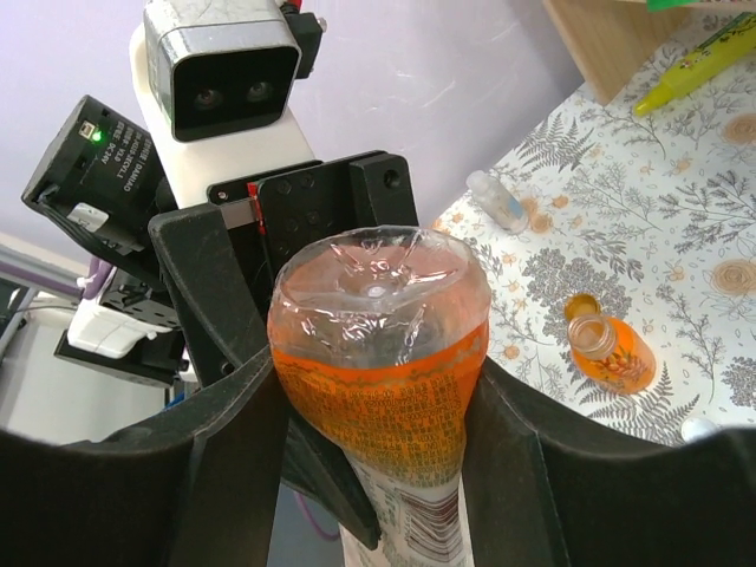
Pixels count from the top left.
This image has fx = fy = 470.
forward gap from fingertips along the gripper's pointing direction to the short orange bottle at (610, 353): 0.145 m
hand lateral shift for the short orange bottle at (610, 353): Right 0.212 m
